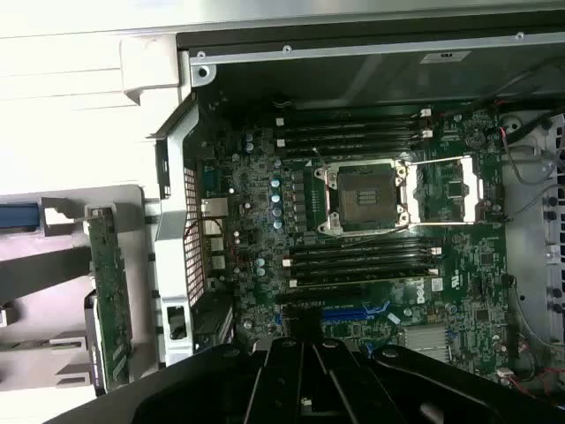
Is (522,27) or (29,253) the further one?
(29,253)

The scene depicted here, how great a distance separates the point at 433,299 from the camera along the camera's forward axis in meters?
0.36

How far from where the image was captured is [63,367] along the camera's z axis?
364mm

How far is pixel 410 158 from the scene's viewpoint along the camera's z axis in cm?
35.1

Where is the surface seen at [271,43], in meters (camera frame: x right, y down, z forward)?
(-0.006, -0.101, 0.202)

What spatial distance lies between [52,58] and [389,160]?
1.206 ft

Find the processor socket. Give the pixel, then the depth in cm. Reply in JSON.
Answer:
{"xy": [367, 194], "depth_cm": 35.2}

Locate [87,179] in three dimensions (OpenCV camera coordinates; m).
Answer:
(-0.205, -0.039, 0.366)

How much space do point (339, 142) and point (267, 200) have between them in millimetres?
92

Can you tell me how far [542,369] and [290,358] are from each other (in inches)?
15.63

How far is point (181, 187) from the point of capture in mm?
217

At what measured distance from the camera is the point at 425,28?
20.4 centimetres

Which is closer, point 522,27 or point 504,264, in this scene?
point 522,27

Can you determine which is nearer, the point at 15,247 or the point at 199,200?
the point at 199,200

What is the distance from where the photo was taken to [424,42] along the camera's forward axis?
0.20 meters

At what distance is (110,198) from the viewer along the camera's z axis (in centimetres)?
36.3

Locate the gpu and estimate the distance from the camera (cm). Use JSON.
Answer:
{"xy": [111, 291], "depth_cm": 31.3}

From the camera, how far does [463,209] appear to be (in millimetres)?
317

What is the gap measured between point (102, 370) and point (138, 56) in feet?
0.83
